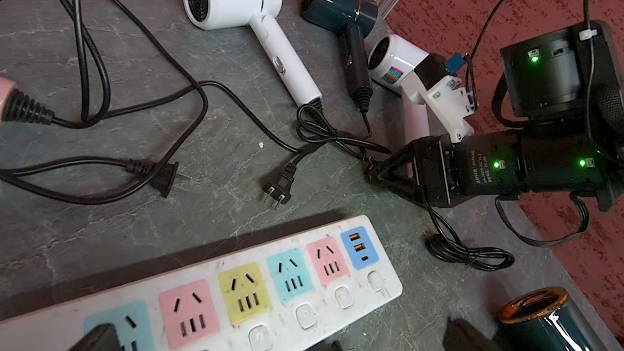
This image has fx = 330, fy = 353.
From the camera's view, which side of the gripper is the power strip on, left or right?
(A) left (B) right
A
Would a camera move just long enough to touch the black plug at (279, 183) be too short to touch the power strip?
(A) yes (B) no
B
To open up the sideways distance to the power strip, should the arm shift right or left as seen by the wrist camera?
(A) right (B) left
A
Rebuilding this photo as paper cutout layers, should the black plug be placed behind the power strip?
(A) no (B) yes
B
